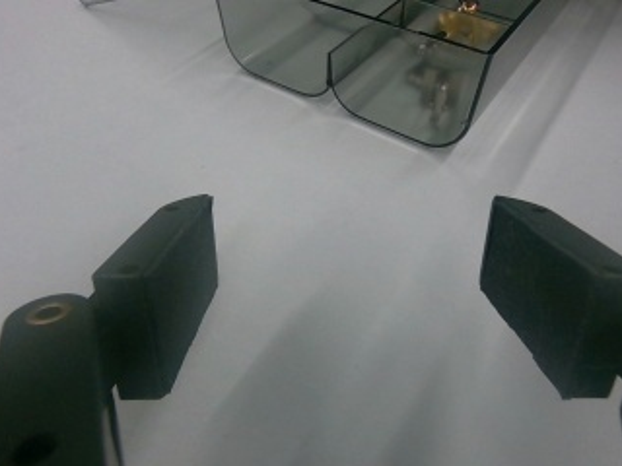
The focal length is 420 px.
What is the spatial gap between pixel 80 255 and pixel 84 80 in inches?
4.43

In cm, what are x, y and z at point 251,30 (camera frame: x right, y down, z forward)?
(-2.6, -8.8, 18.3)

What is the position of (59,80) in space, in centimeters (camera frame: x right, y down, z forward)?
(-12.6, -7.6, 21.2)

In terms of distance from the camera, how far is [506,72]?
19.9 cm

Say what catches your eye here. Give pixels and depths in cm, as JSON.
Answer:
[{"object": "box", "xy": [397, 88], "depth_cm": 15.7}]

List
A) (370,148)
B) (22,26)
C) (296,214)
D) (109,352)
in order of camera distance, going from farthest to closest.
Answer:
(22,26) → (370,148) → (296,214) → (109,352)

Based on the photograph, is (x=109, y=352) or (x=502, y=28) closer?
(x=109, y=352)

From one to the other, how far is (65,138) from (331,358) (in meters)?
0.150

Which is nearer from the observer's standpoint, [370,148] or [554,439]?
[554,439]

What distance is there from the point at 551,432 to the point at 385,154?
0.356 ft

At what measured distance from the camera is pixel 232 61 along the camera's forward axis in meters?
0.215

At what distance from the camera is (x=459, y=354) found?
0.115 metres

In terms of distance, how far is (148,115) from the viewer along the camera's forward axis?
190 mm

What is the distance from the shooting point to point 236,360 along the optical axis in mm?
118

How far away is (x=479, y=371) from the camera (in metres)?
0.112

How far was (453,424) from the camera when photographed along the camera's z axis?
104 mm

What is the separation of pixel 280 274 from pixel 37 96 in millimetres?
161

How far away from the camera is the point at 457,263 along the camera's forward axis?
13.4 cm
